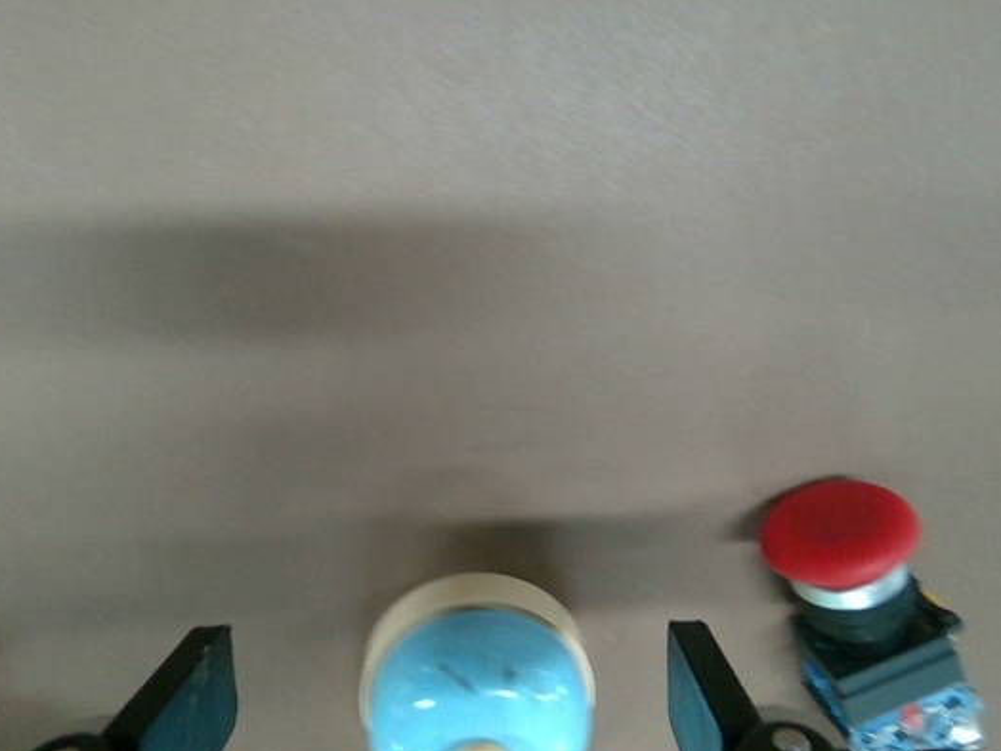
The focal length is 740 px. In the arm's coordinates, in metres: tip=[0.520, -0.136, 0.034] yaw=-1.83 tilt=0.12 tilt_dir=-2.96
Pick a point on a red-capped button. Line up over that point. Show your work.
Red-capped button: at (835, 536)
Going straight down, the gripper lands at: (450, 552)
Gap right in the image ~ 0.096 m
Gap up in the image ~ 0.012 m
Image right, in the arm's axes = (cos(yaw), sin(yaw)) = (cos(-1.83), sin(-1.83)) = (-0.256, -0.967)
Image up, in the arm's axes = (-sin(yaw), cos(yaw)) = (0.967, -0.256)
Move = gap right * image right + gap up * image up = 0.096 * (-0.256, -0.967) + 0.012 * (0.967, -0.256) = (-0.013, -0.096) m
Target = tip + move = (0.520, -0.136) + (-0.013, -0.096) = (0.507, -0.232) m
Length of the move = sqrt((-0.013)**2 + (-0.096)**2) = 0.097 m
Lined up to begin with (within 0.02 m)? 0.097 >= 0.02, so no
